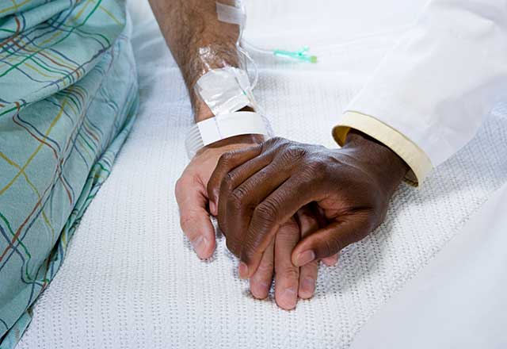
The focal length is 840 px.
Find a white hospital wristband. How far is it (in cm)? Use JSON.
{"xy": [225, 129], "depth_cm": 70.4}
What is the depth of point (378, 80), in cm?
67.1
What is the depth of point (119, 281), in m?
0.616
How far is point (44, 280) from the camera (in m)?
0.628
